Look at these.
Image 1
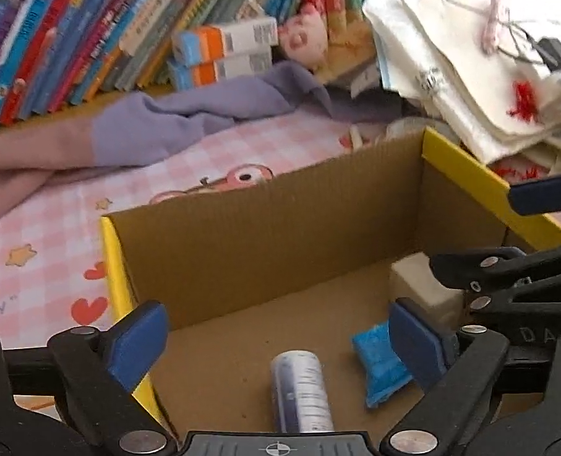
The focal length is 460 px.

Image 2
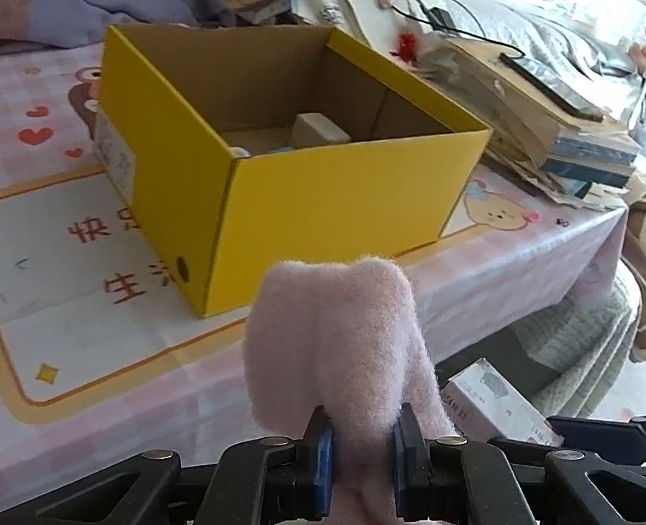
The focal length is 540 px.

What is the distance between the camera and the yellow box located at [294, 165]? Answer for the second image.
28.6cm or so.

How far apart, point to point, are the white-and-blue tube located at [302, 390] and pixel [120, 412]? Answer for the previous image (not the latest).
Best guess: 20.4cm.

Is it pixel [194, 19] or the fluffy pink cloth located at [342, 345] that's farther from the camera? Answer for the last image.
Pixel [194, 19] sits farther back.

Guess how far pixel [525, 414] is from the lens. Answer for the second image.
About 20.7cm from the camera.

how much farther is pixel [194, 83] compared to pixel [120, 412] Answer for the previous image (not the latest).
53.7cm.

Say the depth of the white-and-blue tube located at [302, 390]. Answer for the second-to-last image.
25.8cm, roughly.

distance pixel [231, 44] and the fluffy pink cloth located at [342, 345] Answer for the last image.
Around 39.2cm.

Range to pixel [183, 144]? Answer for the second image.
The camera is 29.9cm from pixel [183, 144].

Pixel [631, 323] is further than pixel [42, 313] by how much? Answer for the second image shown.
About 69.1cm further away.

